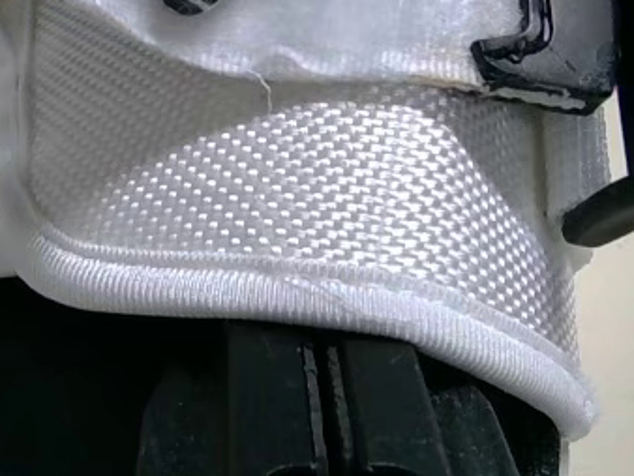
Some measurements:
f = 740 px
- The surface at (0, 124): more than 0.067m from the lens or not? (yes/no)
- Yes
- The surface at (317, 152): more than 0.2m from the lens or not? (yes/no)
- No
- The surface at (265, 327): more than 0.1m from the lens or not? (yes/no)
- No
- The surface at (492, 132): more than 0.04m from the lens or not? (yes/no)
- Yes
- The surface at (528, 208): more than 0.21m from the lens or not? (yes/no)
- No
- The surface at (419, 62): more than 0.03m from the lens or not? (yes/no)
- Yes
